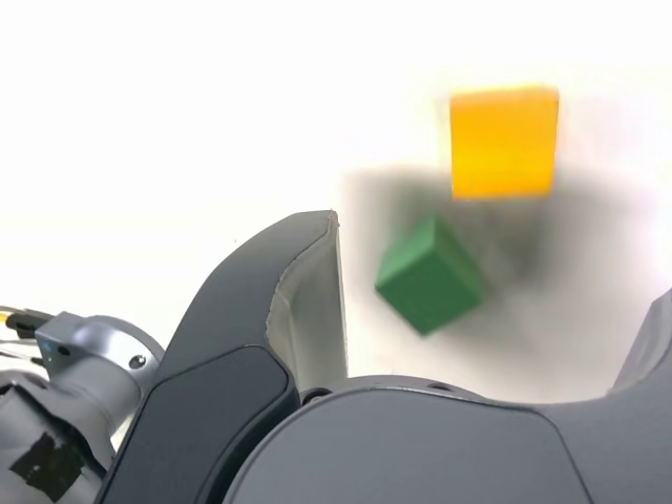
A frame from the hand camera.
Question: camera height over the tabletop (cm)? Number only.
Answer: 21.7

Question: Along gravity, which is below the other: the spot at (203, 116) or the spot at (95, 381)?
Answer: spot at (203, 116)

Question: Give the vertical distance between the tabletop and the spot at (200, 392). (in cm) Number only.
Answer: 17.6

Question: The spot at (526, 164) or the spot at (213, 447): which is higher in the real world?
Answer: spot at (213, 447)

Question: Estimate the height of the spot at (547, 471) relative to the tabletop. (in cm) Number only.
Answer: 18.2

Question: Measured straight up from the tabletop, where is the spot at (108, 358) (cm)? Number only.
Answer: 2.5

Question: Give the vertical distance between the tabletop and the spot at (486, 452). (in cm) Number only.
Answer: 18.1

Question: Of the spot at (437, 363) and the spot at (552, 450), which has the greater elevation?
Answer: spot at (552, 450)

